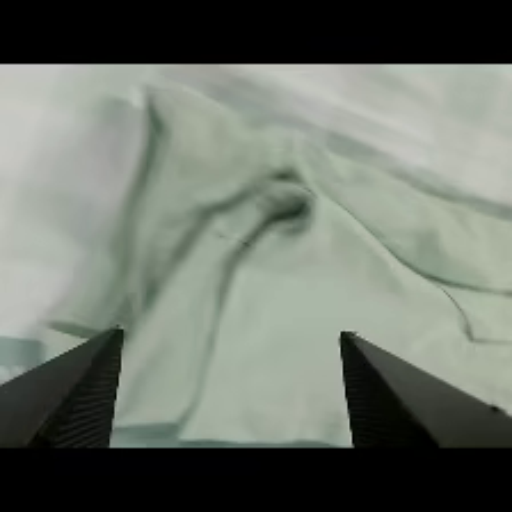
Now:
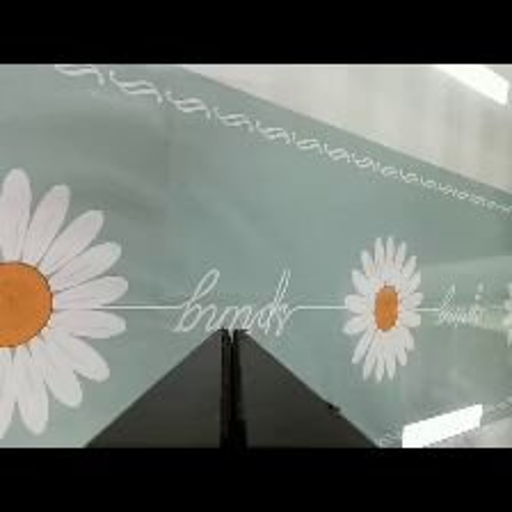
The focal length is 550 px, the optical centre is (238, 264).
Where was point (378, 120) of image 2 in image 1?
out of view
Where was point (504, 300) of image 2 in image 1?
out of view
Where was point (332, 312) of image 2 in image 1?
out of view
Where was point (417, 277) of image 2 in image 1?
out of view
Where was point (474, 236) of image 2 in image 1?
out of view
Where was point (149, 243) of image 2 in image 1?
out of view
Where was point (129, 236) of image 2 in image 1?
out of view
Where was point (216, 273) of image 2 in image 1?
out of view
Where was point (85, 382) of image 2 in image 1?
out of view
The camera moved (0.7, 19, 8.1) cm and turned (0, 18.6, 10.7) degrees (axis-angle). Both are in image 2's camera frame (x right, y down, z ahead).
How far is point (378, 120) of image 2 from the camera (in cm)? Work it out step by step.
Match in image 1: out of view, so can't triangulate
Depth: about 43.2 cm
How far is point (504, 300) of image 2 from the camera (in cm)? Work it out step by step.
Match in image 1: out of view, so can't triangulate
Depth: about 61.8 cm
